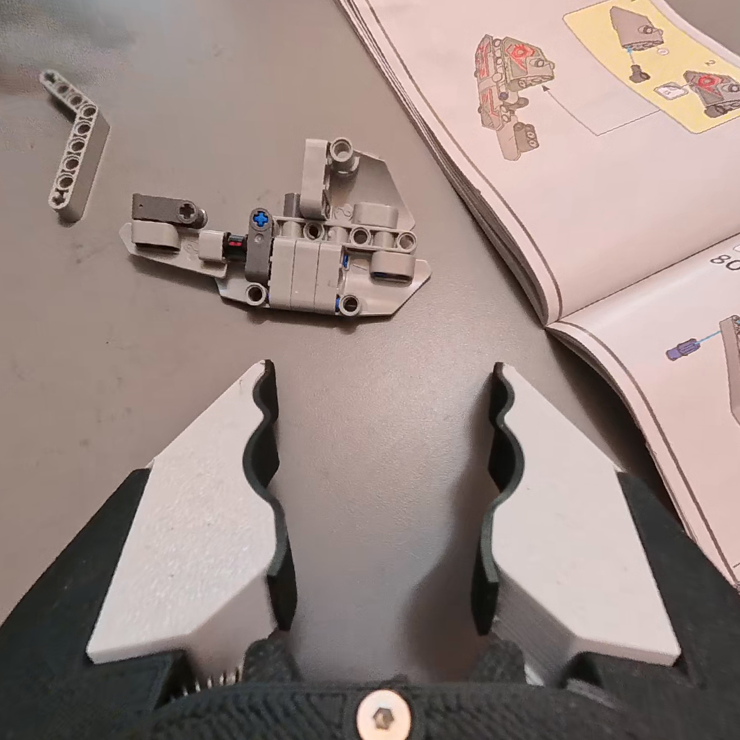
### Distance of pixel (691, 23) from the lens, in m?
Depth: 0.205 metres.

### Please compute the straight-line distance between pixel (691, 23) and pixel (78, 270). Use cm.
Estimated: 27.2 centimetres.

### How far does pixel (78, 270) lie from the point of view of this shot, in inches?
I'd say 6.7 inches.

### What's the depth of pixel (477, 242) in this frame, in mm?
Depth: 172 millimetres.

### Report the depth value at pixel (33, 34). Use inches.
Approximately 8.2 inches.

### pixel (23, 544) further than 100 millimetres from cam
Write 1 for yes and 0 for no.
1

